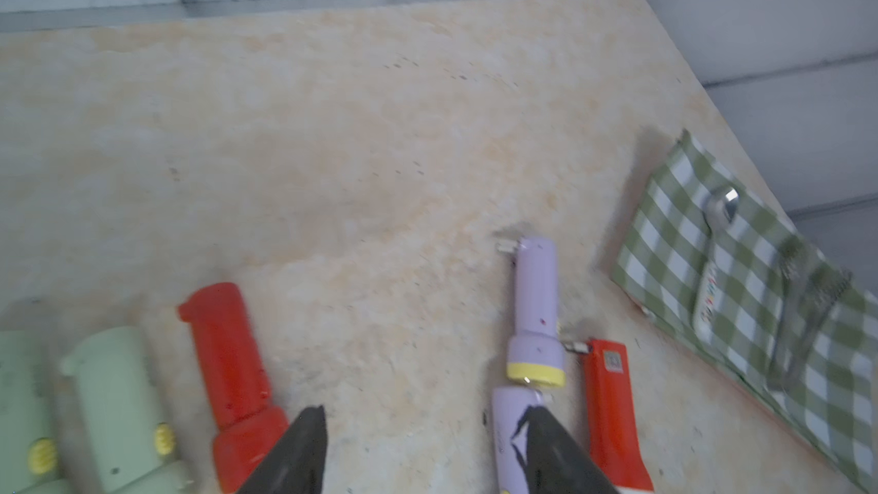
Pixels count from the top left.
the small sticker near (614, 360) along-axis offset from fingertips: 151 mm
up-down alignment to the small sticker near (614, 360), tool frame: down: 144 mm
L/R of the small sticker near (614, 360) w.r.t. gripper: right
